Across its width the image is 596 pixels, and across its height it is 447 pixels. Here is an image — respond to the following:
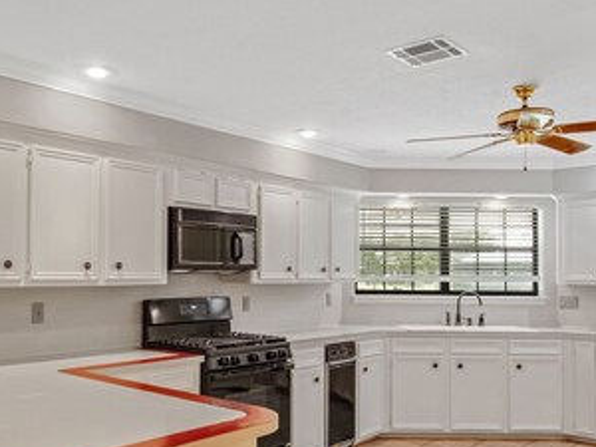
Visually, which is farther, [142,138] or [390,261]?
[390,261]

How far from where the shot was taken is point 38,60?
133 inches

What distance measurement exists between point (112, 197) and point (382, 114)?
1931mm

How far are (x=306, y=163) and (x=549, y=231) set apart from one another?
258 centimetres

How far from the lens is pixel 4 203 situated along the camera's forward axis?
10.9 ft

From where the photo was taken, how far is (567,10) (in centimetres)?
295

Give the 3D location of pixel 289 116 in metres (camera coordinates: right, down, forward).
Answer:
(-0.08, -0.73, 4.65)

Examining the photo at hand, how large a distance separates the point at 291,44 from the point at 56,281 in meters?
1.76

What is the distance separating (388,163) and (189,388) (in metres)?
3.31

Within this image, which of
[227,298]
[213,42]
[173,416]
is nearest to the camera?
[173,416]

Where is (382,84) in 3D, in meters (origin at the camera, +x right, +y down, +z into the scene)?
(0.48, -0.79, 3.95)

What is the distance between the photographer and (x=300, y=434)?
184 inches

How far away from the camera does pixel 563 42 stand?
332cm

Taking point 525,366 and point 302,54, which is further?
point 525,366

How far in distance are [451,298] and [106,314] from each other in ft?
11.9

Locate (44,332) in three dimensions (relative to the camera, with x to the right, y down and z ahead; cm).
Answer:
(-149, 64, 368)

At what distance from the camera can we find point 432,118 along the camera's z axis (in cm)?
473

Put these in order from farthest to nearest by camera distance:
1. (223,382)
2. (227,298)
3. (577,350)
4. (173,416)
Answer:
(577,350), (227,298), (223,382), (173,416)

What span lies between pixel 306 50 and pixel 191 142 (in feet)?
4.35

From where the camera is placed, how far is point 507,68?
144 inches

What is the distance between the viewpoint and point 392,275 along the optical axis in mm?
6444

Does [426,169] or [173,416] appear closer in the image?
[173,416]

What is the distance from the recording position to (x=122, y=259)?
3889mm
